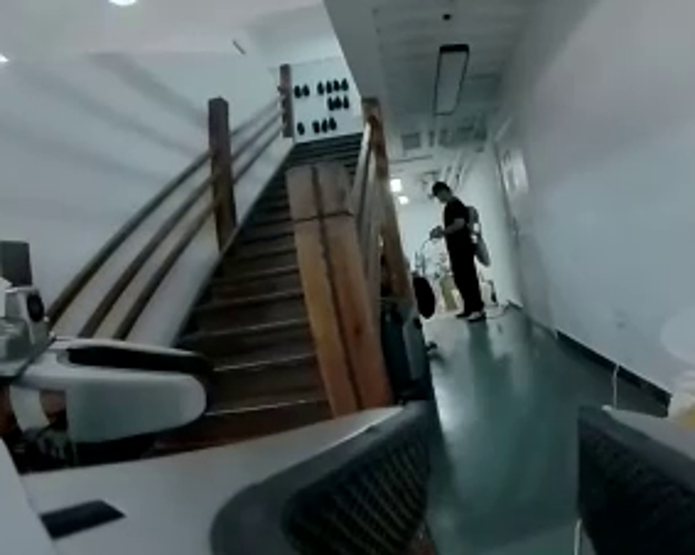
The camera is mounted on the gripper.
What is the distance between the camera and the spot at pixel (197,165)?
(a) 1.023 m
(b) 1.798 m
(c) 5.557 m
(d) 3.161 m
(d) 3.161 m

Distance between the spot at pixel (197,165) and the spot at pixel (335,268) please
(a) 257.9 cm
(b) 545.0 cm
(a) 257.9 cm

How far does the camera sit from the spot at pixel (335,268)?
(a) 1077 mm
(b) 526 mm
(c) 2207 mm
(a) 1077 mm

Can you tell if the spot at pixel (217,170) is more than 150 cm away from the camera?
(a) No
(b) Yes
(b) Yes

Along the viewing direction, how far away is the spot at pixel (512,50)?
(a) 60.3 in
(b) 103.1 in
(b) 103.1 in

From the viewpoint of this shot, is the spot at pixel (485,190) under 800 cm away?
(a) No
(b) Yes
(b) Yes

